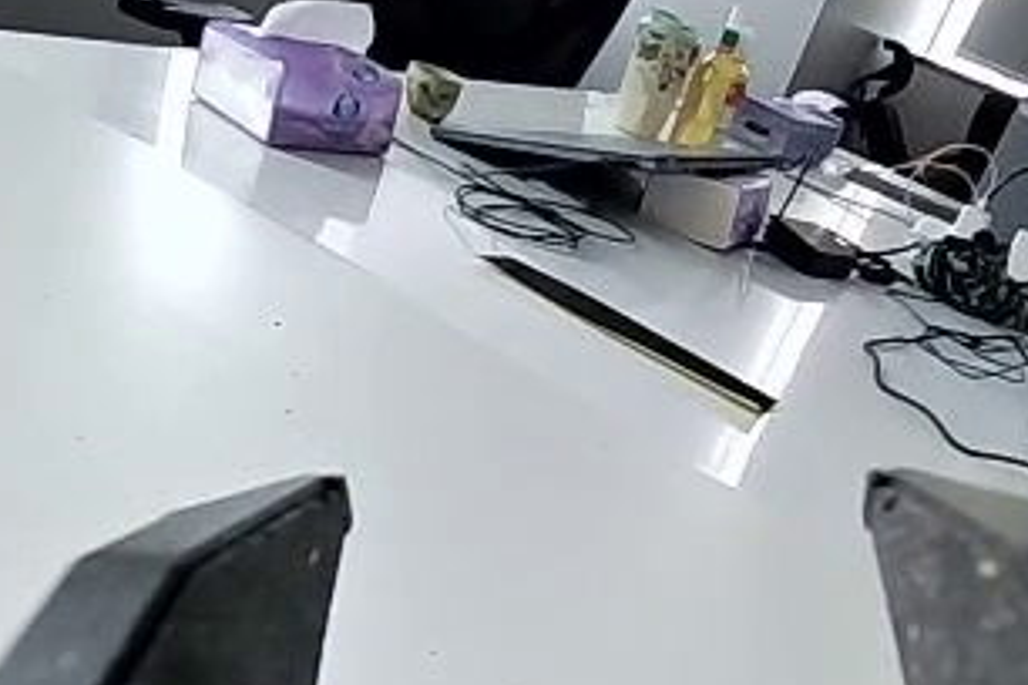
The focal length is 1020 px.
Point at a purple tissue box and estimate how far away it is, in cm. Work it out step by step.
Position in the image: (300, 95)
Opposite edges: (286, 145), (308, 40)
Apparent size = sqrt((308 - 286)**2 + (145 - 40)**2) = 107 px
True size ~ 7.6 cm
Depth = focal length * true size / apparent size = 1020 * 7.6 / 107 = 72.4 cm
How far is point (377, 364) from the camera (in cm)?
49.4
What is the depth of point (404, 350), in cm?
51.6
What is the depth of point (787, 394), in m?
0.673
